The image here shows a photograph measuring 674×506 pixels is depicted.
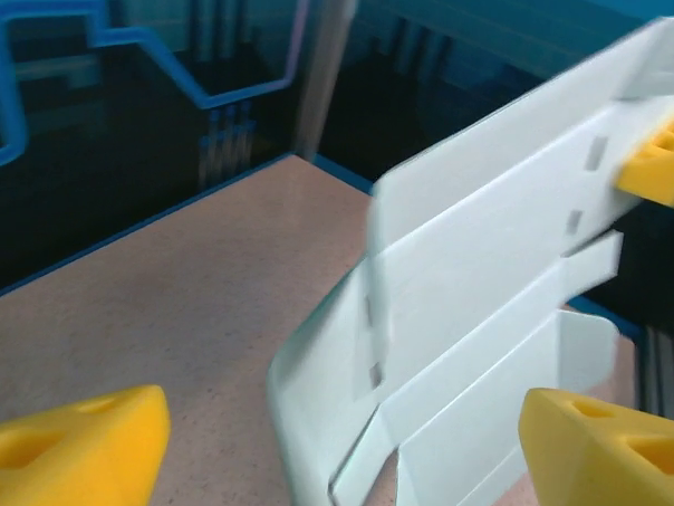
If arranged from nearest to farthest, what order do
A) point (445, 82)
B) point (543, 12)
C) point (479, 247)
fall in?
point (479, 247), point (543, 12), point (445, 82)

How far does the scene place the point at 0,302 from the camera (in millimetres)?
477

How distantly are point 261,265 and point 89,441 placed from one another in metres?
0.56

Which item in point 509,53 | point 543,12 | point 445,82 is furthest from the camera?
point 445,82

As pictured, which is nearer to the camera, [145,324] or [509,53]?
[145,324]

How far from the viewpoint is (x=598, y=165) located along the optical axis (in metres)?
0.22

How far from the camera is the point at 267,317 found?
558 millimetres

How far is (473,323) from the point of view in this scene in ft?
0.74

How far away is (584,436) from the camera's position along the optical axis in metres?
0.07

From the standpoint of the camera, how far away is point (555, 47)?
0.64 m

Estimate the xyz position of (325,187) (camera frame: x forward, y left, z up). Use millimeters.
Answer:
(833, 22, 126)

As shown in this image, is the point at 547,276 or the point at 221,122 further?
the point at 221,122

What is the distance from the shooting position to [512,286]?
0.23m

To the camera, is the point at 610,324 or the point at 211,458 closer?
the point at 610,324

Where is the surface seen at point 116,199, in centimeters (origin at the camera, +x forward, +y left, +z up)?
(58.8, 30.0, 7.3)

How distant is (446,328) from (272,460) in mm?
294

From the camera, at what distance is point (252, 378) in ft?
1.60

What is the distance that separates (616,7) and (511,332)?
1.884 feet

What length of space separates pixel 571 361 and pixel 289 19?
0.65 meters

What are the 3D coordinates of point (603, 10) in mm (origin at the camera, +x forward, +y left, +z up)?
(592, -368, 335)

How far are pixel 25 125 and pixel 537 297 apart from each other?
1.632 feet

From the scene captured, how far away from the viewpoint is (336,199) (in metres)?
0.81

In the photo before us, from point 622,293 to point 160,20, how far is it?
81.3cm
